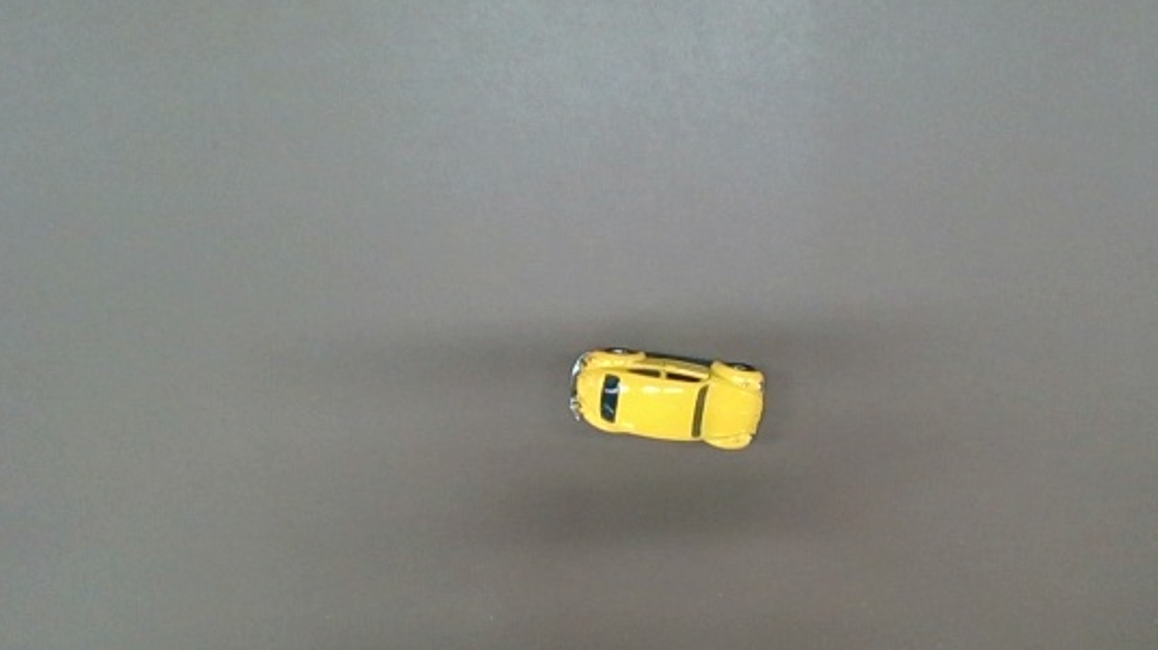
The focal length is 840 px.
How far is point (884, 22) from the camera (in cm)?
43.4
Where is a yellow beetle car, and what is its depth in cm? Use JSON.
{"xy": [625, 391], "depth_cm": 45.4}
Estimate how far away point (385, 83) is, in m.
0.435
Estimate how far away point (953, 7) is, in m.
0.432
